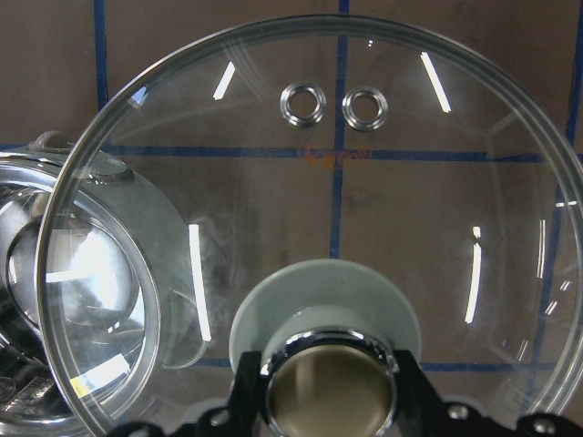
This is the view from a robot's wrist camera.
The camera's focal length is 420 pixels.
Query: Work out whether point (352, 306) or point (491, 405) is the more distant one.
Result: point (491, 405)
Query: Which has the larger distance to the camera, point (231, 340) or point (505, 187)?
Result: point (505, 187)
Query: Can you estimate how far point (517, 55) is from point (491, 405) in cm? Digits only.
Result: 35.1
